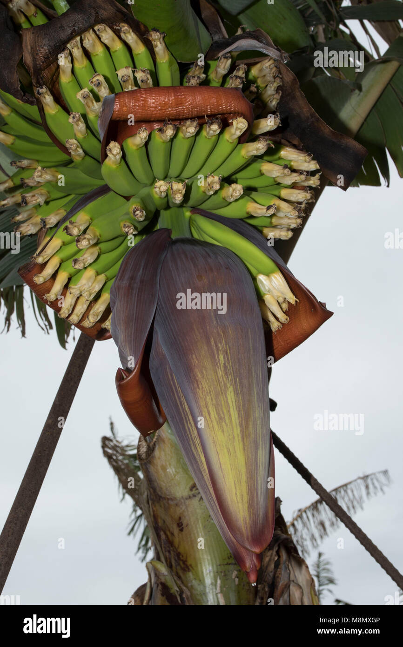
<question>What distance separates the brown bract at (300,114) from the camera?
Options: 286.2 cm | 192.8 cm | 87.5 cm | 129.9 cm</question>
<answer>87.5 cm</answer>
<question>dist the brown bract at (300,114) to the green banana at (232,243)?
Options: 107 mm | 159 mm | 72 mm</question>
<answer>159 mm</answer>
